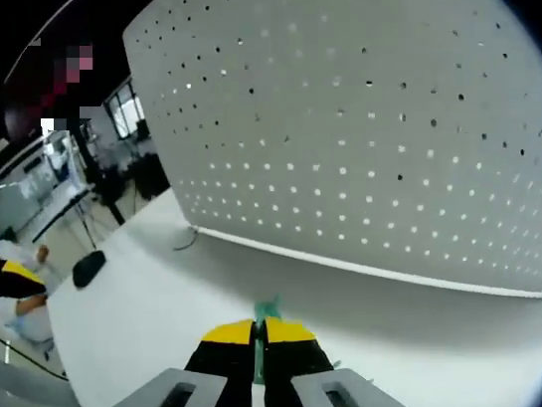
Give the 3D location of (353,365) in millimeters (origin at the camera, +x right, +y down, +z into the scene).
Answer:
(80, 147, 141)

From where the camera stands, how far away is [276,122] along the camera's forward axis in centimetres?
18.3

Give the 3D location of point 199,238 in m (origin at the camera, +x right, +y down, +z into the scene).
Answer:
(-0.122, 0.059, 0.343)

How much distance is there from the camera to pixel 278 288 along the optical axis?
0.236 m

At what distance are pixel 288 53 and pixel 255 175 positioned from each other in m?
0.134

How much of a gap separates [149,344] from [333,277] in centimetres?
24.2

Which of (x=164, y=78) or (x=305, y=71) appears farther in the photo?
(x=164, y=78)

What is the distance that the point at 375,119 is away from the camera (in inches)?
5.58

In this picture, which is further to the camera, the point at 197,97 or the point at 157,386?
the point at 197,97

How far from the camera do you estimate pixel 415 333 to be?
14.7 centimetres

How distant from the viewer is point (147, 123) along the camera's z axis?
0.864 ft

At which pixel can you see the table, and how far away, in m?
(156, 303), 0.235 m

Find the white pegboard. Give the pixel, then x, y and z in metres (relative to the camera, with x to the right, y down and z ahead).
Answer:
[374,143], at (0.084, -0.050, 0.153)

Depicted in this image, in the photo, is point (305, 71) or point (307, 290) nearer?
point (305, 71)

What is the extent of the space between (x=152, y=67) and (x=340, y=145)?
24.5 centimetres

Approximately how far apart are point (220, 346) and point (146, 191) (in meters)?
2.772

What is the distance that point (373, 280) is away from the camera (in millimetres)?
218

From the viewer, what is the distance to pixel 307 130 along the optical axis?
0.574 feet

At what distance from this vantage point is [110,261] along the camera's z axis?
32.6 cm
